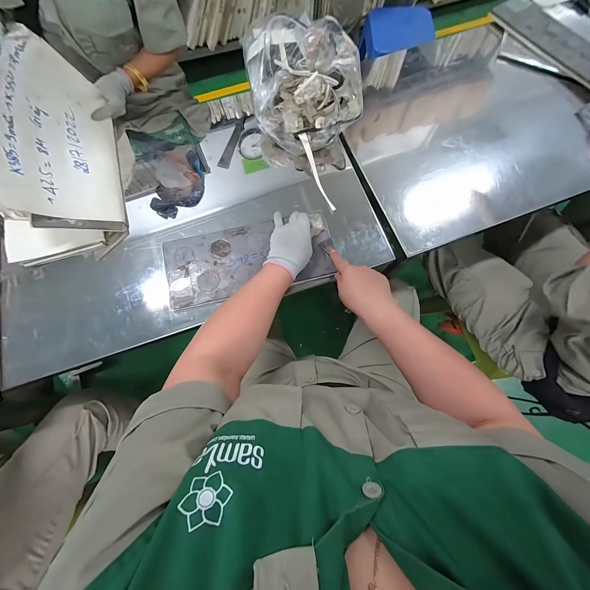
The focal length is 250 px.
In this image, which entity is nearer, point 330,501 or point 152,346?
point 330,501

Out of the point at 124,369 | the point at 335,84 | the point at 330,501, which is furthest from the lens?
the point at 124,369

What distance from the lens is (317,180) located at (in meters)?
0.589

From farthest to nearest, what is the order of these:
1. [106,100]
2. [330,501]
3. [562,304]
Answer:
[106,100], [562,304], [330,501]

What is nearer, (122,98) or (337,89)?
(337,89)

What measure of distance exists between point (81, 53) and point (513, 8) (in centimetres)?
114.0

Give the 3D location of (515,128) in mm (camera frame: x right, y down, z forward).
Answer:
(538, -408, 617)

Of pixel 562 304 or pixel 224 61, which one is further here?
pixel 224 61

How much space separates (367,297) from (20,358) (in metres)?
0.672

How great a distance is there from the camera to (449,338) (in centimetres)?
109.0

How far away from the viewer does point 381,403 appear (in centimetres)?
30.1

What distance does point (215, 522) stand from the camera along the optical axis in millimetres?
162

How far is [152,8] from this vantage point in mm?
551

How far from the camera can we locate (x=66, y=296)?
1.729 ft

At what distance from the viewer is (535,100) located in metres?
0.642

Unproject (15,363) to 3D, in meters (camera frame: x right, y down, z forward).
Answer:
(-0.547, 0.134, 0.494)

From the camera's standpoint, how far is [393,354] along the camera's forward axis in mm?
395

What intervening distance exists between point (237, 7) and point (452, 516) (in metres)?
1.954

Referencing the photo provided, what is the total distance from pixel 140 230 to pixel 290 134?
0.700 m

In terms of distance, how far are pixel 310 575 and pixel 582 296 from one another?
0.506 meters

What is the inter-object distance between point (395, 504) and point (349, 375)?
0.259 metres

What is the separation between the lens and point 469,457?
216 mm

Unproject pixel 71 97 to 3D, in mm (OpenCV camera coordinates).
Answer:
(-480, -424, 543)
